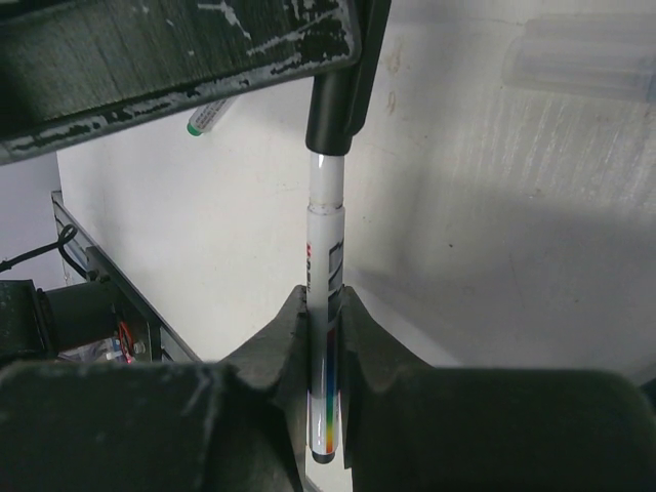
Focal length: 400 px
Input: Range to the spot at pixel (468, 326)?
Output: 124 mm
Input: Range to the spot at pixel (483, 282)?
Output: 118 mm
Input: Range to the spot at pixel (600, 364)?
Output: 99 mm
